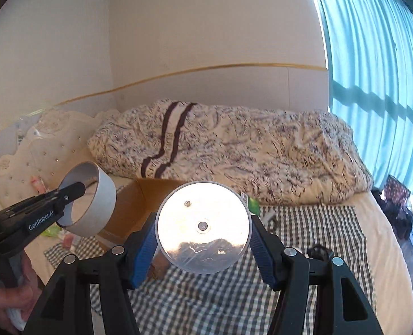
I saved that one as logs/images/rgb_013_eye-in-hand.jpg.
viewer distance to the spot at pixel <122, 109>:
1708mm
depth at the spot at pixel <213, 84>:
1301mm
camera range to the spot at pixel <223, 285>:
357mm
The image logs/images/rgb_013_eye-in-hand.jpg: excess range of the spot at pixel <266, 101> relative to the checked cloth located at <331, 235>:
814mm
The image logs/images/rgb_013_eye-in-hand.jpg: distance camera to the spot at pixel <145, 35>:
1268mm
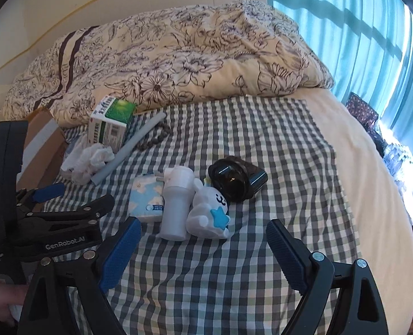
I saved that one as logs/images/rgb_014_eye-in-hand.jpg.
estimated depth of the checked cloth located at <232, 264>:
174mm
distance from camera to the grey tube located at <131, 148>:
323mm
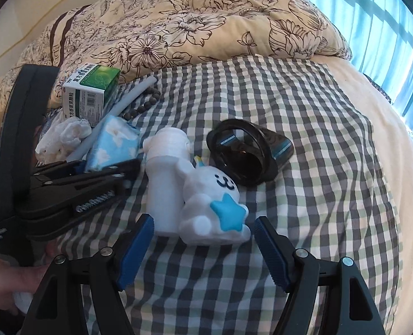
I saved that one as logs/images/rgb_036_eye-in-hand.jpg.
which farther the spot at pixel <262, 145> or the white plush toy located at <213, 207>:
The spot at pixel <262, 145>
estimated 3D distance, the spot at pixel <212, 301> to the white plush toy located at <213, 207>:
75mm
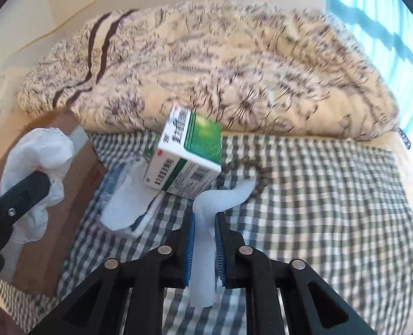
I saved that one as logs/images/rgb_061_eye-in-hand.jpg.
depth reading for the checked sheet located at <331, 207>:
190mm
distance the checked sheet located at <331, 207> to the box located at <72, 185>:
380mm
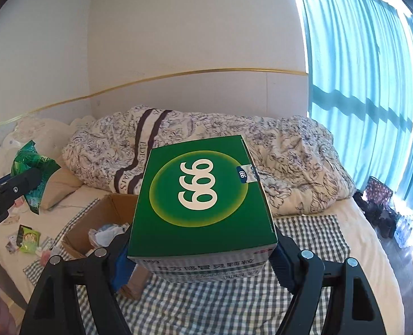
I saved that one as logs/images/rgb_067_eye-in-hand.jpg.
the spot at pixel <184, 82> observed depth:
1254mm
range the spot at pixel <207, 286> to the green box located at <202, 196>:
401mm
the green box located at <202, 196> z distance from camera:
95mm
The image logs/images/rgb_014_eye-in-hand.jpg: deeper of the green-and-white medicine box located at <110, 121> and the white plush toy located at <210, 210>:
The green-and-white medicine box
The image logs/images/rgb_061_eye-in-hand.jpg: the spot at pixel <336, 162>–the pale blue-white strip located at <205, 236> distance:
252mm
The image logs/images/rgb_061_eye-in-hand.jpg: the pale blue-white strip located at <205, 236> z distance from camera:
132mm
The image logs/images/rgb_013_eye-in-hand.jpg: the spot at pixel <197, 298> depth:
330mm
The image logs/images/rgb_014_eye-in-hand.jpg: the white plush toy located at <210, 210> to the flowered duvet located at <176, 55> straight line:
432mm
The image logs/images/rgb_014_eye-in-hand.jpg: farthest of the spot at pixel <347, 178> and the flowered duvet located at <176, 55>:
The flowered duvet located at <176, 55>
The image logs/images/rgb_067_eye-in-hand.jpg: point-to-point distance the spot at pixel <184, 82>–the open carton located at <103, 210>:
1120mm
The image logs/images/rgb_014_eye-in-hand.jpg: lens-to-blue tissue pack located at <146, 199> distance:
228mm
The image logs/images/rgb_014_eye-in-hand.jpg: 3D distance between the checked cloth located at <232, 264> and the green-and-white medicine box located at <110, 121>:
301mm
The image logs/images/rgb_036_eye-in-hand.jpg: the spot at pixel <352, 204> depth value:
121mm
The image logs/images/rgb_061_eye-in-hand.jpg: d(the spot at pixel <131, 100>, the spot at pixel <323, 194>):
395mm
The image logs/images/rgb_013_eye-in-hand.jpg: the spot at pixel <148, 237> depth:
89mm
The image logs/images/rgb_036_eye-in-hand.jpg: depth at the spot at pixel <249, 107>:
211mm
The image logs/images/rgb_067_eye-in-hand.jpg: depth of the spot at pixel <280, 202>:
562mm
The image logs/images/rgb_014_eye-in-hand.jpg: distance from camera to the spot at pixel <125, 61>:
466mm
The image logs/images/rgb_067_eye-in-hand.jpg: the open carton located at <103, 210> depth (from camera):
513mm
